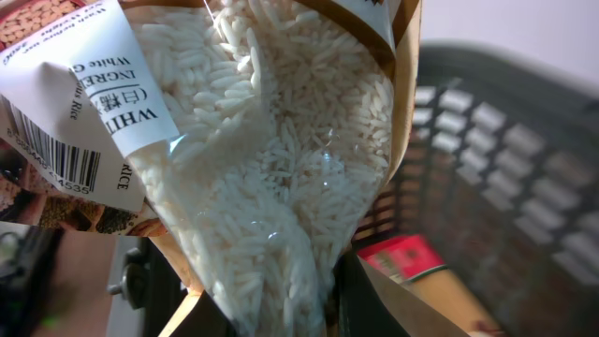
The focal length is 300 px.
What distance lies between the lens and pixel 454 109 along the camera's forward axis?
284 millimetres

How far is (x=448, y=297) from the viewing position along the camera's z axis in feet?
1.04

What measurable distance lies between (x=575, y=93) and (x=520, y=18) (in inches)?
8.11

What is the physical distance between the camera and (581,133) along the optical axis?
0.19 m

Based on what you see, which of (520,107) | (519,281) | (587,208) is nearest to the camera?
(587,208)

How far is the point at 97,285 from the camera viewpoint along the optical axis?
47.3cm

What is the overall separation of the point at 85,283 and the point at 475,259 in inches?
21.91

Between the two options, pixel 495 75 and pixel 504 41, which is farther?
pixel 504 41

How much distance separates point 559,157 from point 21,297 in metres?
0.69

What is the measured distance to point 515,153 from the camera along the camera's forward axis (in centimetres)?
24.1

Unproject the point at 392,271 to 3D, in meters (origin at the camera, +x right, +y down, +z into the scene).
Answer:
(0.110, 0.119, 0.347)

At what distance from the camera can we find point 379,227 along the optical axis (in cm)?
37.8

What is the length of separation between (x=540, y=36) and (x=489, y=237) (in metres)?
0.23

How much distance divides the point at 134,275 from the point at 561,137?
0.27 metres

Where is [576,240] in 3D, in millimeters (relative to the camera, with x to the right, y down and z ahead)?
(194, 51, 209)

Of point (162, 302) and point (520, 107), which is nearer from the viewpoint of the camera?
point (162, 302)

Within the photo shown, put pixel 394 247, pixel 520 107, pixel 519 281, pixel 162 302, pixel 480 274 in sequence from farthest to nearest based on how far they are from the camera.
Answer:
pixel 394 247 > pixel 480 274 > pixel 519 281 > pixel 520 107 > pixel 162 302

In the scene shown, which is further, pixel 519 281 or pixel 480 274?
pixel 480 274

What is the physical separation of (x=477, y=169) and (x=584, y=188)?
90mm

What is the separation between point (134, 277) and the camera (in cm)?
14.2

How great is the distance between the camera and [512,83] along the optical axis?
0.23 m

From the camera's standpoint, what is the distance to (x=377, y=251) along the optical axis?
0.37 meters

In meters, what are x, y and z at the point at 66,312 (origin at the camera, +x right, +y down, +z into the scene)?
(-0.341, 0.216, 0.447)
